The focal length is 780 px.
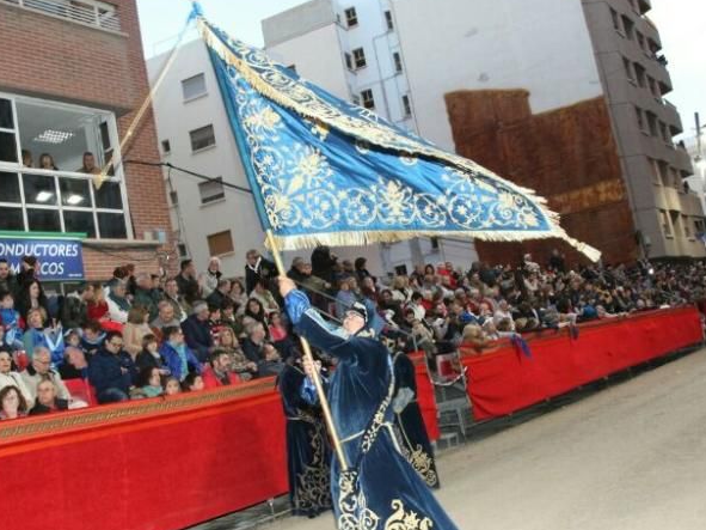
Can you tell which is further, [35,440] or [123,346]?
[123,346]

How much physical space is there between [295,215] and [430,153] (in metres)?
1.55

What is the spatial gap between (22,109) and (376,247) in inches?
875

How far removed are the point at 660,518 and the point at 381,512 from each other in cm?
217

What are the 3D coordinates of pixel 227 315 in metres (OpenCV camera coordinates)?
(-1.97, 0.79, 12.12)

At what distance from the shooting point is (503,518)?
6.49 metres

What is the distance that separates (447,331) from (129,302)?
5506 mm

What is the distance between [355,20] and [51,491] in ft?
125

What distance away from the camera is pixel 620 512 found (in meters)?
6.08

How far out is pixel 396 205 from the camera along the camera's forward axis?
665cm

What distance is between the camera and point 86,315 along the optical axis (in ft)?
35.1

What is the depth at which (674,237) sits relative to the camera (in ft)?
123

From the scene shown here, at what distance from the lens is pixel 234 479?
26.9 ft

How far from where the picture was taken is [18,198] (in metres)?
13.0

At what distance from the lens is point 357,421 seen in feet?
17.0

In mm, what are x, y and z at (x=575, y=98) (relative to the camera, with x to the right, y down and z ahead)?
(9922, -7436, 35340)

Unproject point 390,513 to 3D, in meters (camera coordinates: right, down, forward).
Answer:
(0.24, 1.60, 5.02)

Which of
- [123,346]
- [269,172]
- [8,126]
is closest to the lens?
[269,172]

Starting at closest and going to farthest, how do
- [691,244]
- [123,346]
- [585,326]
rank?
[123,346] < [585,326] < [691,244]

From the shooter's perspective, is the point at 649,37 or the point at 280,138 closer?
the point at 280,138

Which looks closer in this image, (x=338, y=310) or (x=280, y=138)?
(x=280, y=138)

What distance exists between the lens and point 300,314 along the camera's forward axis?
522 centimetres

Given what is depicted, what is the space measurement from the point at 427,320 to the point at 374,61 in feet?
93.2
